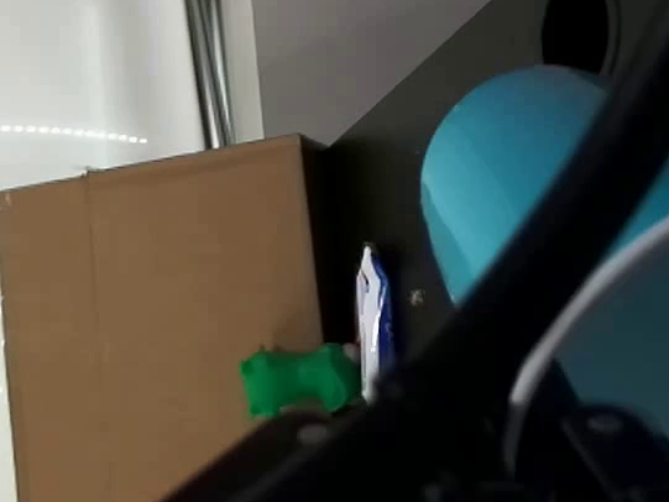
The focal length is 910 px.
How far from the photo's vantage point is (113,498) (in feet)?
3.11

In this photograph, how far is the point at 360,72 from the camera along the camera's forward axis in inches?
50.06

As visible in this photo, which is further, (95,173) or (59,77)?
(59,77)

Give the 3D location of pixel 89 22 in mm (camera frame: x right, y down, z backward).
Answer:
(-388, -361, -1449)

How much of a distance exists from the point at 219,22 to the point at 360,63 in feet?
0.89

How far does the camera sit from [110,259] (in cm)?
95.5

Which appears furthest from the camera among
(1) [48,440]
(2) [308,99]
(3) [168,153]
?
(3) [168,153]

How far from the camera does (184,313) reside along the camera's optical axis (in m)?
0.96

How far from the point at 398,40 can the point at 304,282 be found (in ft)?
1.55

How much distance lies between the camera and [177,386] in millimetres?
958

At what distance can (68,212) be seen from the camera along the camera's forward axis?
95.3 centimetres

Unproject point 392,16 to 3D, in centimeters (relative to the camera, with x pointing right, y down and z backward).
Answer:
(8.1, -32.8, -128.7)

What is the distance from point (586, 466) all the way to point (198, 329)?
862 millimetres

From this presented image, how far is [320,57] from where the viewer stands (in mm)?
1264

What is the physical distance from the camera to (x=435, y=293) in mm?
743

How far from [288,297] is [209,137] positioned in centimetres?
50.0

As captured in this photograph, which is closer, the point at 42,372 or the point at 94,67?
the point at 42,372
